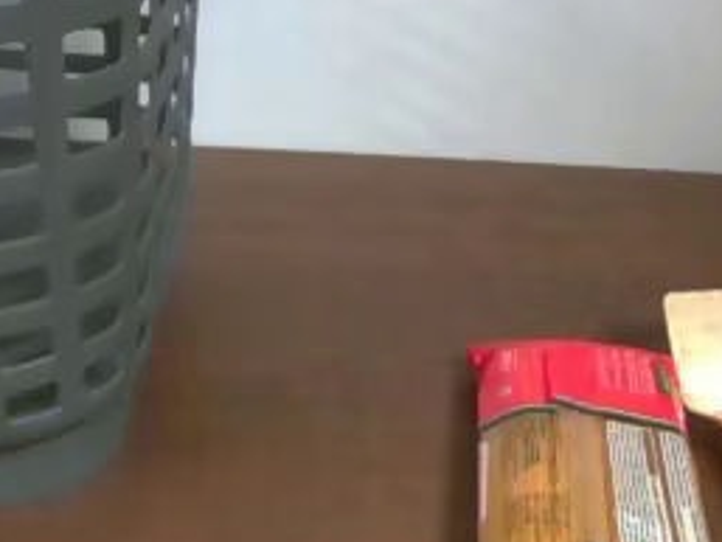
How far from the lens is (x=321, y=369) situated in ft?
1.364

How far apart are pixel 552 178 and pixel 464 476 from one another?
308mm

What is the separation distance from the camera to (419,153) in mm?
632

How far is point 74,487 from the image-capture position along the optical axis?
1.130 feet

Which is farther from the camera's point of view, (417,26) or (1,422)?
(417,26)

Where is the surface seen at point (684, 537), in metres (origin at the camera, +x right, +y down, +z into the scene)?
(0.108, 0.089, 0.290)

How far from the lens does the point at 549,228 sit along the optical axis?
551mm

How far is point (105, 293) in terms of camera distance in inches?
11.88

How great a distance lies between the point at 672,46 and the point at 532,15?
3.87 inches

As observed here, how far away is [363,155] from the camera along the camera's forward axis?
627 millimetres

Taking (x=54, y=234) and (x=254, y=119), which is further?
(x=254, y=119)

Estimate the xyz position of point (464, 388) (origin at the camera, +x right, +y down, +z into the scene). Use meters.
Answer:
(0.048, 0.053, 0.408)

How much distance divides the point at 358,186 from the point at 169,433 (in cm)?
25.5

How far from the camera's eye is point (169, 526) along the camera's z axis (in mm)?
329

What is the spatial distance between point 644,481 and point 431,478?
85 millimetres

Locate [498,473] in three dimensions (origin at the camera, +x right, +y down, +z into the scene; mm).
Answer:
(50, 72, 321)

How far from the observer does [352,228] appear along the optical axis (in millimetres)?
535

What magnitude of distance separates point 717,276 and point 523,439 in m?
0.239

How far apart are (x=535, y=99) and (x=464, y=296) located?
0.651 ft

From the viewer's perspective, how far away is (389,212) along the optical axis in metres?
0.556

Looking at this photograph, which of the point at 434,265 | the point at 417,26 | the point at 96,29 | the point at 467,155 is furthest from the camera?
the point at 467,155

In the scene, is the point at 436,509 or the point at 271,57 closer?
the point at 436,509

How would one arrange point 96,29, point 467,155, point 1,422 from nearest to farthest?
1. point 96,29
2. point 1,422
3. point 467,155
